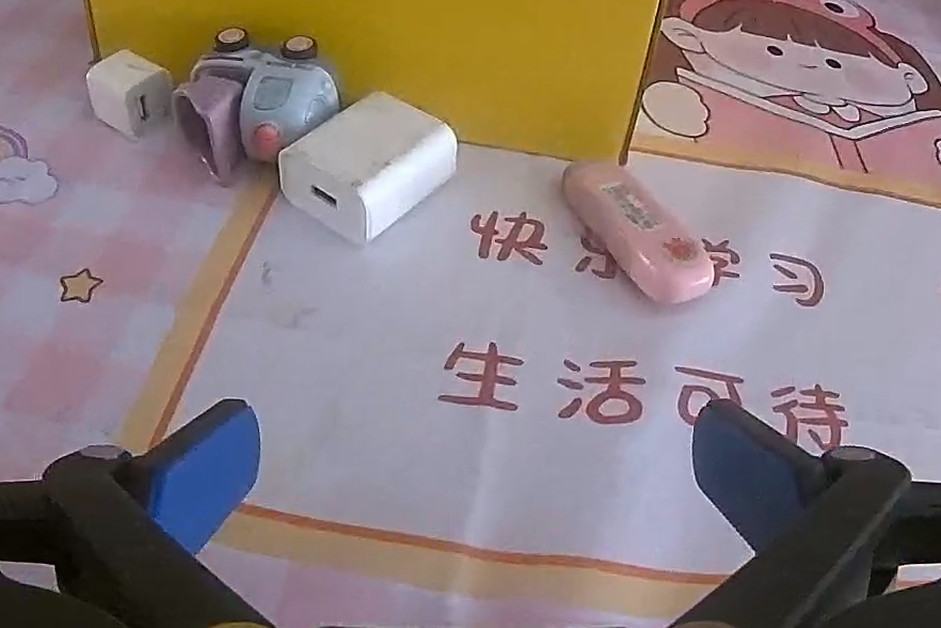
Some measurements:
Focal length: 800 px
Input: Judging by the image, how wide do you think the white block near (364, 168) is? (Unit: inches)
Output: I'd estimate 2.3 inches.
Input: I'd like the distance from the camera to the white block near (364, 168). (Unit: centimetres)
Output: It's about 27.3 centimetres away.
